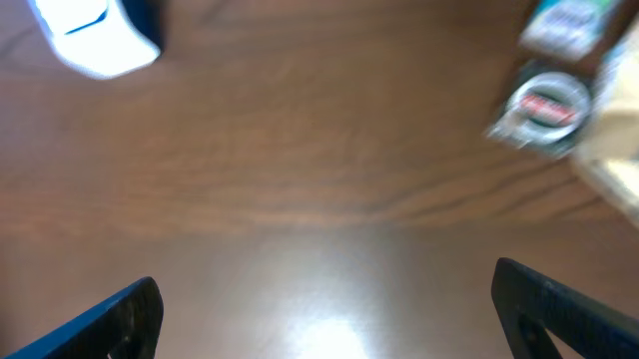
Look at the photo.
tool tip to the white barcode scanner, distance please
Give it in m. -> 0.362 metres from the fingertips.
